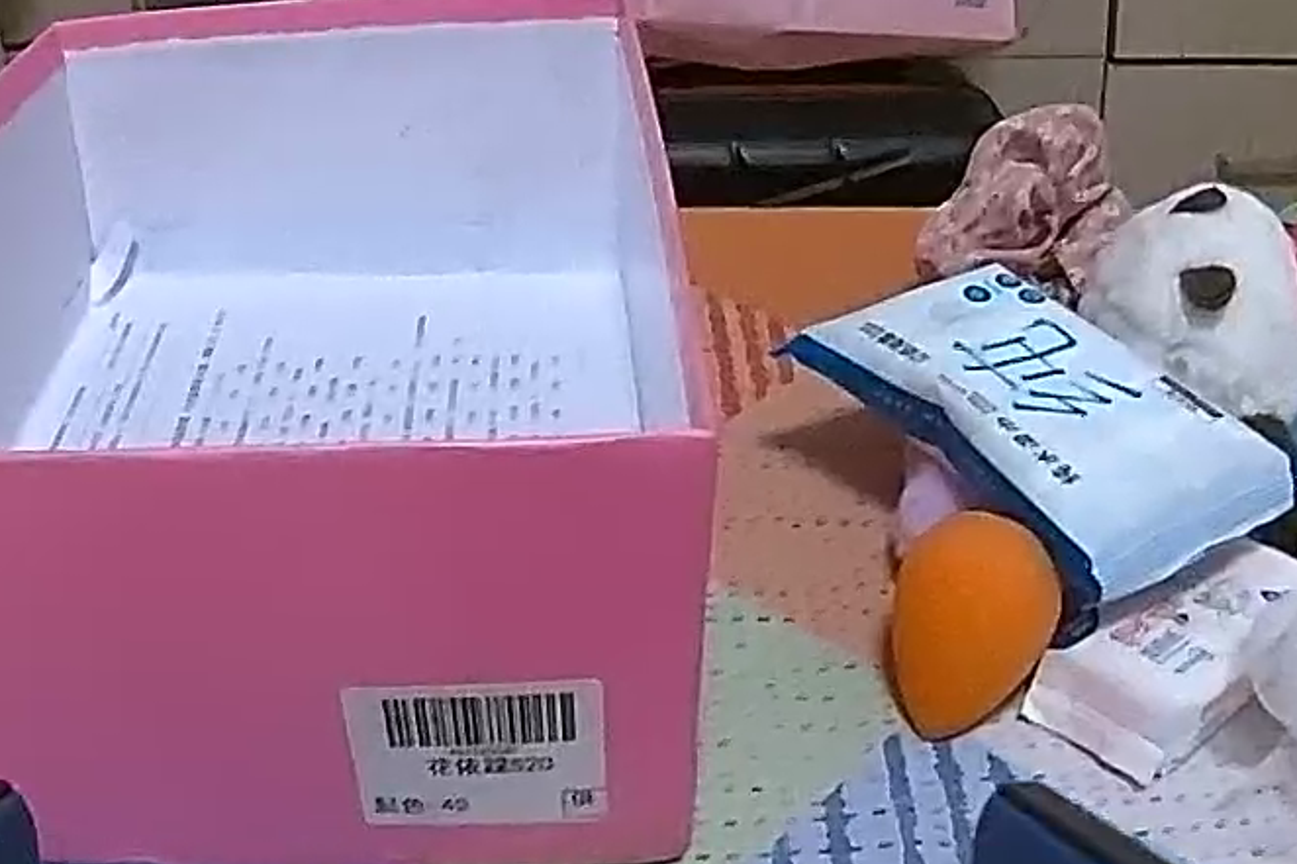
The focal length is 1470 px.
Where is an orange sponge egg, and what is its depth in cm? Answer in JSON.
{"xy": [962, 618], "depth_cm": 31.8}
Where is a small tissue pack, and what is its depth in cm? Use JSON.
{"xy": [1158, 667], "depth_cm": 31.1}
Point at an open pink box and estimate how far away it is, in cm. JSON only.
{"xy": [200, 618], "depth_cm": 26.5}
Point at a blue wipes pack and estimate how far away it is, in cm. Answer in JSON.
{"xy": [1051, 422], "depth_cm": 34.3}
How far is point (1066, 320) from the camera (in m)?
0.380
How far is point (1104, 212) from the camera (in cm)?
49.0
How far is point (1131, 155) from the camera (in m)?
1.230
